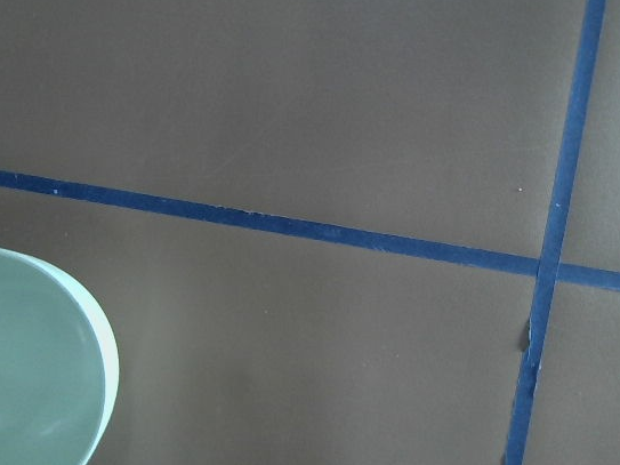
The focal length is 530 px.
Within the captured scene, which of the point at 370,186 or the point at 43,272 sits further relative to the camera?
the point at 370,186

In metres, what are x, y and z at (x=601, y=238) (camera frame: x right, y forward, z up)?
(0.158, 0.293, -0.003)

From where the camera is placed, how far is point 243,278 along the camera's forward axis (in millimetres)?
305

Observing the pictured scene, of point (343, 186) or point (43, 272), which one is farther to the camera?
point (343, 186)

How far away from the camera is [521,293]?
29.6 centimetres

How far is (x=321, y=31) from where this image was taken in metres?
0.30

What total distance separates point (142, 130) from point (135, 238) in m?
0.06

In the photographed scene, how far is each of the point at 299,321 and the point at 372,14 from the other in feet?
0.59

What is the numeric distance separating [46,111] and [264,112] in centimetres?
13.2

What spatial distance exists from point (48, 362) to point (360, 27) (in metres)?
0.26

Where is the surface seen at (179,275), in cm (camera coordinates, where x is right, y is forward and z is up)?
(-7.6, 30.7, -2.5)

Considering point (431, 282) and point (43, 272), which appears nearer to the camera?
point (43, 272)

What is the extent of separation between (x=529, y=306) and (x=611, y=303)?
44 millimetres

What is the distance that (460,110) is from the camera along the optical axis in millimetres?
297

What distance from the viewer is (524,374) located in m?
0.30

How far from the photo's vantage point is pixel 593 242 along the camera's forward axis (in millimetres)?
294

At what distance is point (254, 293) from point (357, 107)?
12.1 centimetres

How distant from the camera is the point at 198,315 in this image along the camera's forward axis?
1.007 feet

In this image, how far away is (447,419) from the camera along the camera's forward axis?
0.983 ft

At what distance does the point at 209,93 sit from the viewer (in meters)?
0.30

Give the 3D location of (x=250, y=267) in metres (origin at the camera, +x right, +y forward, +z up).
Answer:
(-0.034, 0.305, -0.020)
